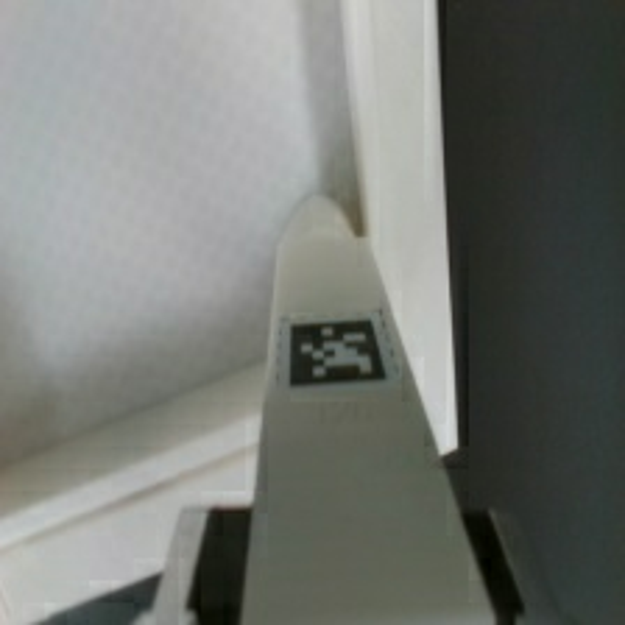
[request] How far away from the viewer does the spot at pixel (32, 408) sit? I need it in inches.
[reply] 7.5 in
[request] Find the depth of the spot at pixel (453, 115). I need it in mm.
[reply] 176 mm
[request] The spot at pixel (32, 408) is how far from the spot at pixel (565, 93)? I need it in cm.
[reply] 23.3 cm
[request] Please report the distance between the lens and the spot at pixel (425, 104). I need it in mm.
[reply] 147 mm
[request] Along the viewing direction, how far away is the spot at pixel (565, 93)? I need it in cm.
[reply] 17.8 cm
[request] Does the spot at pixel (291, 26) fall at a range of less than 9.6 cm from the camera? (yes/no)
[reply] no
